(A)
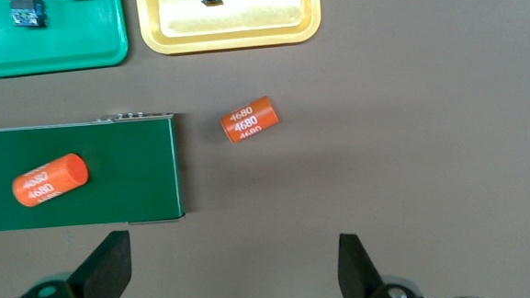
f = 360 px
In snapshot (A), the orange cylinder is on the left.
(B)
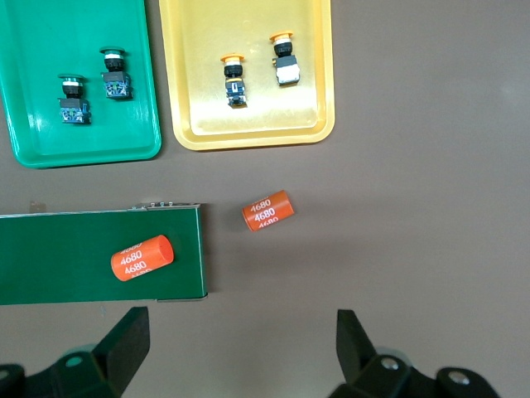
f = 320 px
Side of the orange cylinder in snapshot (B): left.
